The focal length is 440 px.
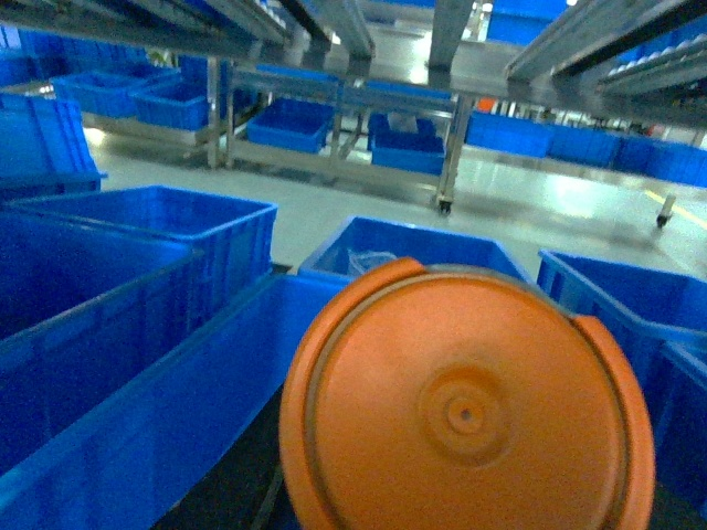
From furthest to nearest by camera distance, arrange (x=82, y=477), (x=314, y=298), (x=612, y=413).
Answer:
(x=314, y=298)
(x=82, y=477)
(x=612, y=413)

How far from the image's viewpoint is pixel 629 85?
0.697m

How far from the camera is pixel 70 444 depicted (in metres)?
0.242

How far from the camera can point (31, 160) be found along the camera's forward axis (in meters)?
0.869

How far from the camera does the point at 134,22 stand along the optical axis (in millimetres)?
840

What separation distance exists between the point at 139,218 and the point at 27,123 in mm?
266

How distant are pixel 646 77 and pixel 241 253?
71.6cm

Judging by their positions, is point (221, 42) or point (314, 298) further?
point (221, 42)

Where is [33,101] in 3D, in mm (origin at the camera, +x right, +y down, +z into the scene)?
(-657, -351, 884)

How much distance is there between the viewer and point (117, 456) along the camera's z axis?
0.281m

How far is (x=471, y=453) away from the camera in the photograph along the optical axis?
0.237 feet

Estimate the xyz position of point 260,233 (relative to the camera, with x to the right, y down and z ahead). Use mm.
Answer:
(-214, -89, 938)

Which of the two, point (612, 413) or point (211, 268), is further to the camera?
point (211, 268)

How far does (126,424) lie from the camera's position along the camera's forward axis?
28.6 cm

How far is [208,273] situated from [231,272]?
0.334 feet

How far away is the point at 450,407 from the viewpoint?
7.4 centimetres

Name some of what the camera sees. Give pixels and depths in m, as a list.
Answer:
- orange cap (464, 409): 0.074 m

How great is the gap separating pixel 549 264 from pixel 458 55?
0.452 metres
